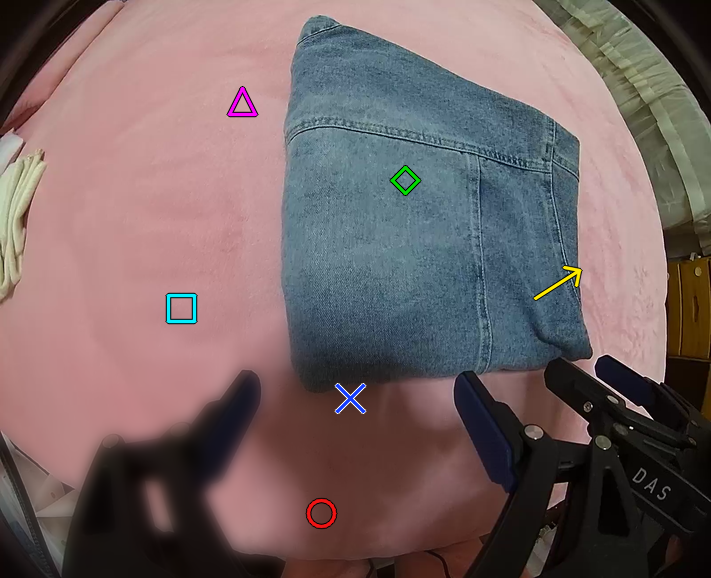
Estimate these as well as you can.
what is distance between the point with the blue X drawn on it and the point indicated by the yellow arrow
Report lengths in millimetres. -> Around 315 mm
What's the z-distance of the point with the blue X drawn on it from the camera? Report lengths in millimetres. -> Around 246 mm
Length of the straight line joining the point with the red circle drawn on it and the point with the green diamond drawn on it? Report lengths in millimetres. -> Around 368 mm
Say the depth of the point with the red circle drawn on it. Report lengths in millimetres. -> Around 247 mm
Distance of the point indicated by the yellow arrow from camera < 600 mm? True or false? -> True
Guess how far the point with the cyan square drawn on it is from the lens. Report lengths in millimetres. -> Around 242 mm
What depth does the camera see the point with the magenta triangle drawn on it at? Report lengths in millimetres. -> Around 247 mm
